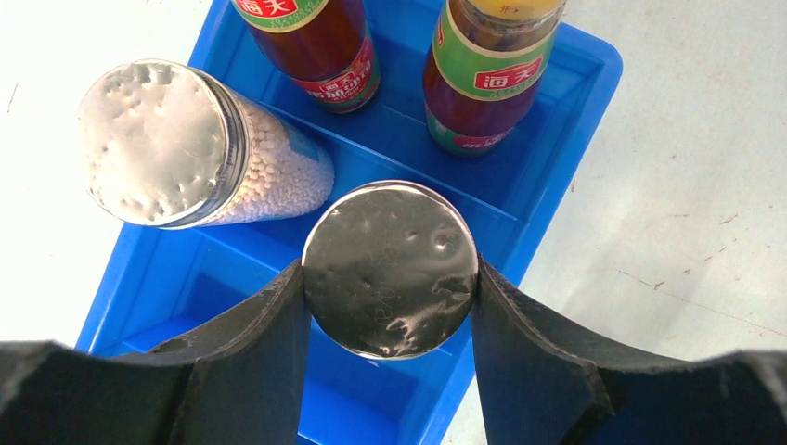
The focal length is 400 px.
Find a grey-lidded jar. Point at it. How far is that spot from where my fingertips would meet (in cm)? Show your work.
Where the fingertips would meet: pixel (392, 268), depth ≈ 14.9 cm
Grey-lidded jar: pixel (195, 159), depth ≈ 13.1 cm
Ahead = object depth - fingertip depth = 13.1 - 14.9 = -1.8 cm
Right of the fingertips ≈ -6.5 cm
Down from the fingertips ≈ -3.8 cm
Total distance = √(ahead² + right² + down²) = √((-1.8)² + (-6.5)² + (-3.8)²) = 7.7 cm
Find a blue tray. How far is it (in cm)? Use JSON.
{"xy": [181, 273], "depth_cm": 27.0}
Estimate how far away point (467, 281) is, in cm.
12.5
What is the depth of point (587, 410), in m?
0.06
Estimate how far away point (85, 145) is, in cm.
13.5
